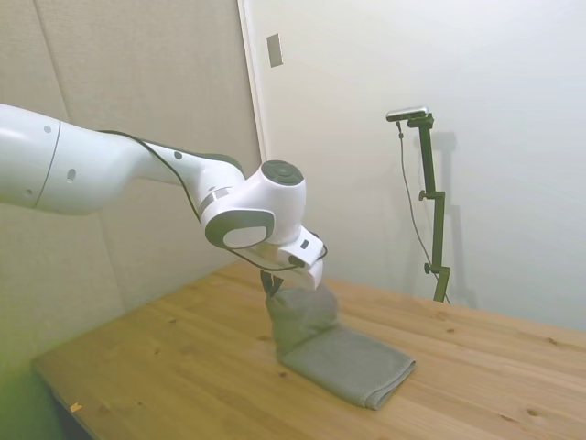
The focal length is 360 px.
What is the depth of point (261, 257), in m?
0.72
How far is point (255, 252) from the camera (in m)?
0.72
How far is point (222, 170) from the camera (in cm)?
61.4
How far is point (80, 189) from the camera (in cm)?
40.8
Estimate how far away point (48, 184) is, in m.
0.43
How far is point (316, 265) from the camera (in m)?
0.68
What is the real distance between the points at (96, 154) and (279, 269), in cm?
40.3
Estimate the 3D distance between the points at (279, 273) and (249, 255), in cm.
7.3
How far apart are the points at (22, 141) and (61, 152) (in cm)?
4.3
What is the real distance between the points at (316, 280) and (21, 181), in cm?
48.7
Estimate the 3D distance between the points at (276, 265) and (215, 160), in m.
0.24
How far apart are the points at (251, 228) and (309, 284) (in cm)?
21.0
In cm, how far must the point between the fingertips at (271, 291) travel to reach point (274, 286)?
4.4
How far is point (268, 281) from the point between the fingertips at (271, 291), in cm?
5.1
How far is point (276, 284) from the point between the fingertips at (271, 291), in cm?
5.4
